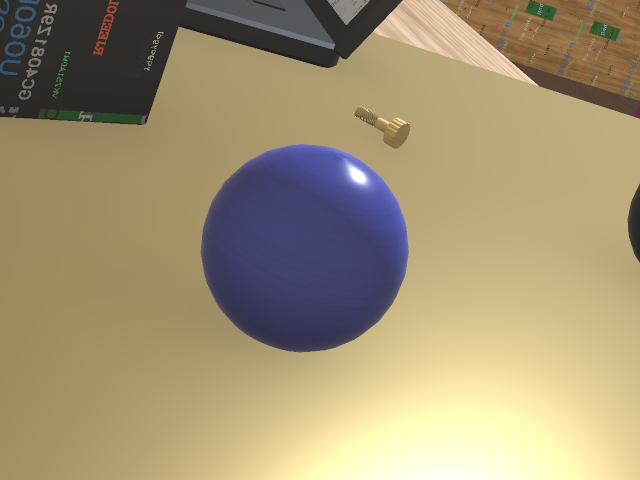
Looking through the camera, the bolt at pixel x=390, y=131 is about 24.6 inches away.
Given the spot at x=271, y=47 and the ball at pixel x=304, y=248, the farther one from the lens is the spot at x=271, y=47.
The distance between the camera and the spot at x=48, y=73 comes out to 20.0 inches.
